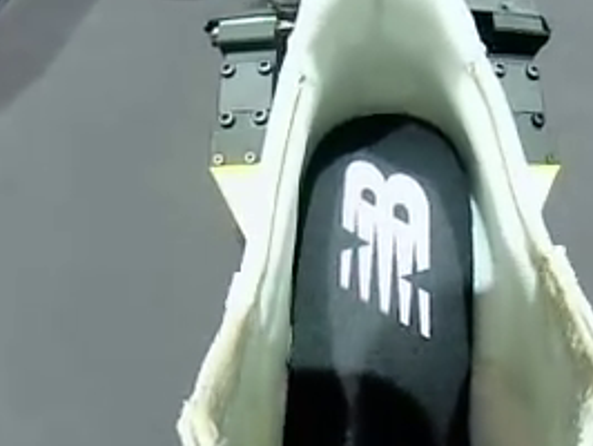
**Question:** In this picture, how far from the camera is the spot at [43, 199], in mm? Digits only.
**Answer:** 247

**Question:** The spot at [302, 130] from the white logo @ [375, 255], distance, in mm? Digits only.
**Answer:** 51

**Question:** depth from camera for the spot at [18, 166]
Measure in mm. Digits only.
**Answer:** 264

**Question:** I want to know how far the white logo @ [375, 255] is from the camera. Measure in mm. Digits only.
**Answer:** 151

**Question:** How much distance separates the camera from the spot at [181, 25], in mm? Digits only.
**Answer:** 289

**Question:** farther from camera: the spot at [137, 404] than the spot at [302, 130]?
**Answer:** Yes.

